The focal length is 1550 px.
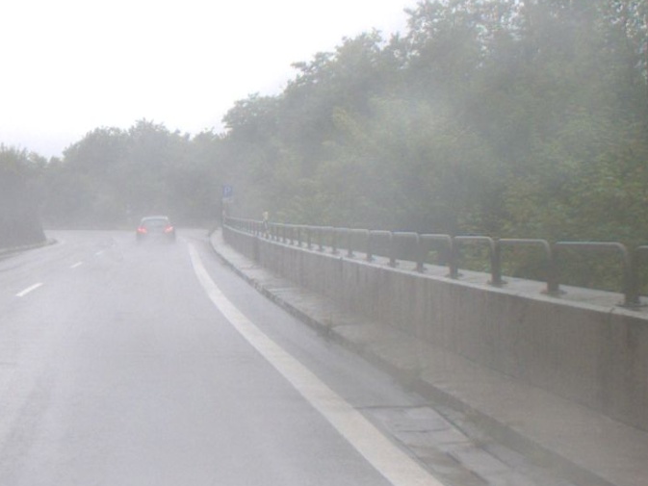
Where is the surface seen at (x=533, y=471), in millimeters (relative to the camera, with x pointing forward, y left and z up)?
(9830, -1266, -1332)

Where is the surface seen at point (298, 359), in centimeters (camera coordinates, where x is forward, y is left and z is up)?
(1692, 28, -120)

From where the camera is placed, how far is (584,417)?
11.2 m

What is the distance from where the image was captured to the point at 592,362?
11412 millimetres

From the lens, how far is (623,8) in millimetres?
66958

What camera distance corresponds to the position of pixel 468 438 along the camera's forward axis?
36.6ft

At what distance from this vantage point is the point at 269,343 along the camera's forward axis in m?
19.2

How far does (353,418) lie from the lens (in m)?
12.0

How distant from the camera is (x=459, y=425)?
38.2 feet

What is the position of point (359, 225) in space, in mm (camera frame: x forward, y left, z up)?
(50263, -1104, 531)

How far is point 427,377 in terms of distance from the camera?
46.4 ft

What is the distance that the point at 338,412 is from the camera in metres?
12.4
